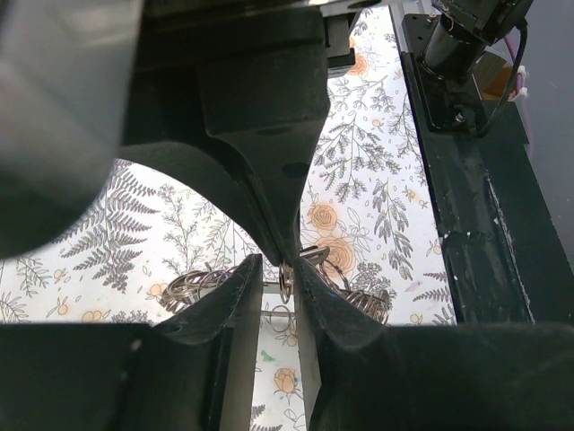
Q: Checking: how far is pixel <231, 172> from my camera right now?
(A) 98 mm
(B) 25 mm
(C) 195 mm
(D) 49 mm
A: A
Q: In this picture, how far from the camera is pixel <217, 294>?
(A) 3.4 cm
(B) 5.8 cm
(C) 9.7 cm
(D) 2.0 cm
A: C
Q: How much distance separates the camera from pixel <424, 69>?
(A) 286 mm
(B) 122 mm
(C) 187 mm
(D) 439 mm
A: D
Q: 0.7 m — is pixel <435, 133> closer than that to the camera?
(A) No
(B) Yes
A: B
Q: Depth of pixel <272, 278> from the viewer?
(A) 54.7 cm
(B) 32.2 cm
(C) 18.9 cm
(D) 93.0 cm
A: B
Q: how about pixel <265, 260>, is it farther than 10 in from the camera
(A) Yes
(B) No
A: A
